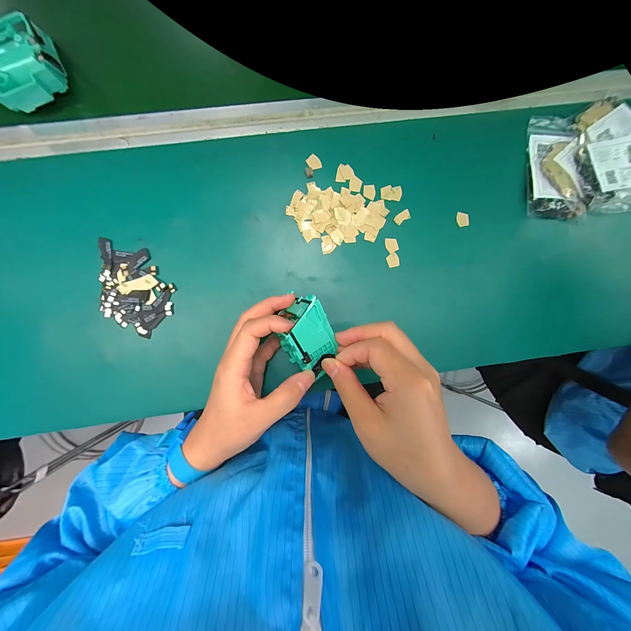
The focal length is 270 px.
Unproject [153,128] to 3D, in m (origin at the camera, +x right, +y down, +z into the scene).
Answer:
(-0.182, -0.208, 0.297)

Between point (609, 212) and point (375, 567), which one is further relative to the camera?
point (609, 212)

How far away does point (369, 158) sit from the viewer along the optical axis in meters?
0.311

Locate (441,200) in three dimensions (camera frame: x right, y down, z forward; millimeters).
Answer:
(149, -136, 314)

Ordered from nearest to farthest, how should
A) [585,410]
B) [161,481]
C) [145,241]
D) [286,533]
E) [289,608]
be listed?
[289,608] < [286,533] < [161,481] < [145,241] < [585,410]

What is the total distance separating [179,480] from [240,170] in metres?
0.326

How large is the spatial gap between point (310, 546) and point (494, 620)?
109 millimetres

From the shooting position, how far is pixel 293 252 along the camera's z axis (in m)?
0.308

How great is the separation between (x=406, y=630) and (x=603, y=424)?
0.472m

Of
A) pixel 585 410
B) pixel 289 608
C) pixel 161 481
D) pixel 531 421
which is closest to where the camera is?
pixel 289 608

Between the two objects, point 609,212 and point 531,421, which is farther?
point 531,421

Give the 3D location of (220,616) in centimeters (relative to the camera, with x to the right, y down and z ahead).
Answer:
(-5.6, 17.7, 15.6)

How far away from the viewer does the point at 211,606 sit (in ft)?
0.523

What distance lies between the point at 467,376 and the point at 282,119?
1.045 metres

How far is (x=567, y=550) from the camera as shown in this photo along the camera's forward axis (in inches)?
9.21

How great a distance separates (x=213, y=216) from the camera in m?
0.301

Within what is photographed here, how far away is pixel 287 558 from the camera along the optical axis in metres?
0.161

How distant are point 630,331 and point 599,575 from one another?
272 mm

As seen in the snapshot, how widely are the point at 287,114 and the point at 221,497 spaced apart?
0.390m

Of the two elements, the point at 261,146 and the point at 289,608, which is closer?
the point at 289,608

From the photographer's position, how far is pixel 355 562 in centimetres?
18.0

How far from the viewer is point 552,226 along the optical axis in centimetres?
32.2

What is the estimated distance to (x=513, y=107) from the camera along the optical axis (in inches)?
12.38
